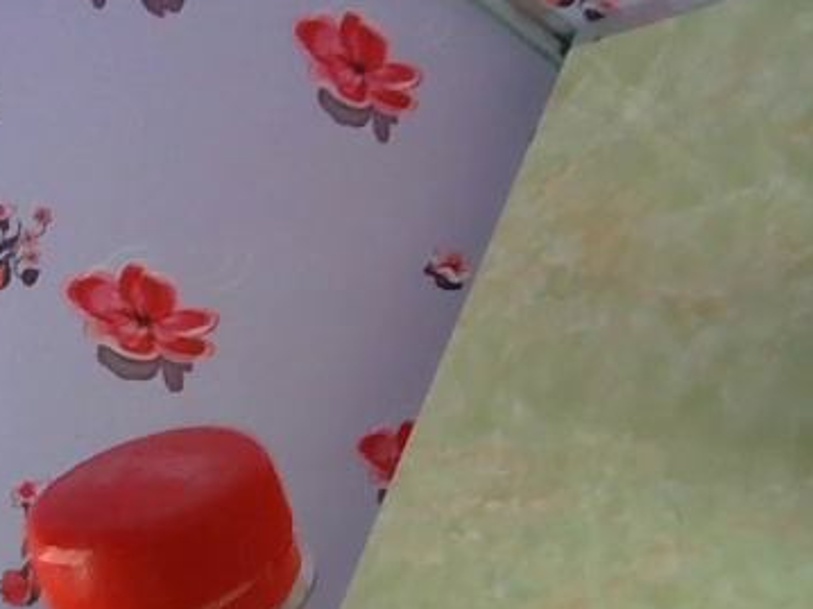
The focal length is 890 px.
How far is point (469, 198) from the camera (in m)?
0.807
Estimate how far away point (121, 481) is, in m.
0.100
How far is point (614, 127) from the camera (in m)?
0.650
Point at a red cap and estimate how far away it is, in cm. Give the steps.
Position in the image: (166, 515)
Edges: (45, 604), (291, 506)
Span in the image = √((291 − 45)² + (604 − 506)²) = 265 px
Real span ≈ 2.9 cm
Distance = focal length × real span / span in the image = 890 × 2.9 / 265 = 9.7 cm
